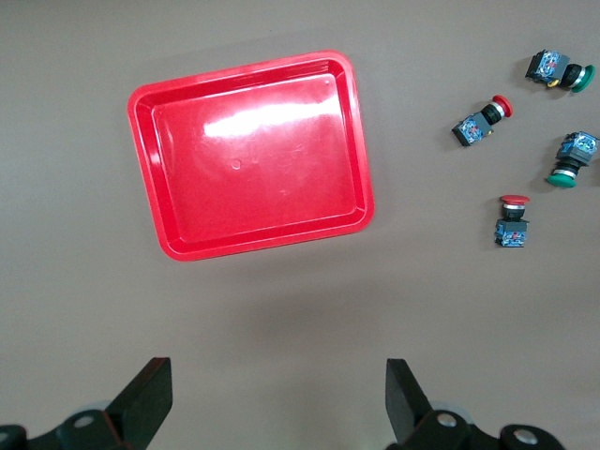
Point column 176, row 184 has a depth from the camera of 56.6 cm.
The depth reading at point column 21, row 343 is 61.8 cm.
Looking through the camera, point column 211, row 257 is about 56.8 cm away.
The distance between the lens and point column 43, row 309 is 60.6 cm.
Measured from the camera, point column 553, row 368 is 61.9 cm away.
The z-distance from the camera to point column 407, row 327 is 60.7 cm.
